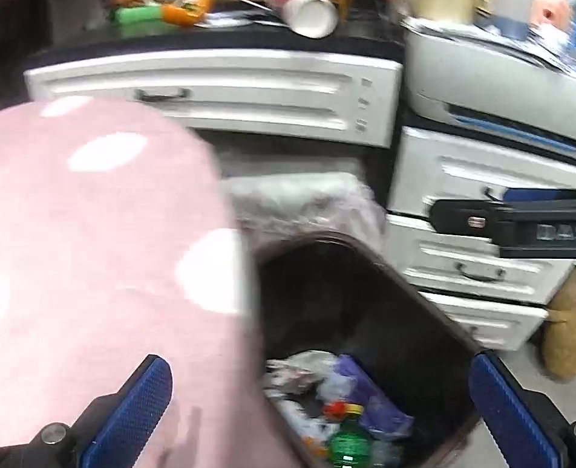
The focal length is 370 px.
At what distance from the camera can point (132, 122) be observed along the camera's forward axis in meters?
0.35

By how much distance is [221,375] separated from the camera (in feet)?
0.49

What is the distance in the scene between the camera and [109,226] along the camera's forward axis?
0.23 m

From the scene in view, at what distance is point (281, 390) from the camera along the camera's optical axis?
549 mm

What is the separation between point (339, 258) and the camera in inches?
18.46

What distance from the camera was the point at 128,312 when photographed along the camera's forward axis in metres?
0.17

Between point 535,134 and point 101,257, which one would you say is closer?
point 101,257

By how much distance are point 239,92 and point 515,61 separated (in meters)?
0.43

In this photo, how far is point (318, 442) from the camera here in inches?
19.43

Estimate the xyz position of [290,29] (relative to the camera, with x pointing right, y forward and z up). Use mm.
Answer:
(-3, 523, 321)

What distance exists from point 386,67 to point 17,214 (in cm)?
49.7

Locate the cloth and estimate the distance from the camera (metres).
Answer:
[36, 305], 0.176 metres

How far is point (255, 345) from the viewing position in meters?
0.18

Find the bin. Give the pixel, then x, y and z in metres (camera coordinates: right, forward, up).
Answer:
[368,305], at (0.103, 0.463, -0.091)

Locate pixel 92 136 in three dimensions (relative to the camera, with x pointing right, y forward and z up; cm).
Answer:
(-19.9, 33.1, 9.9)

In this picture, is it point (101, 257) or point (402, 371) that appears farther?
point (402, 371)

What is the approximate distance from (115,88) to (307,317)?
547mm

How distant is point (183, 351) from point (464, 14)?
0.60 m

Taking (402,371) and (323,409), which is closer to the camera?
(402,371)
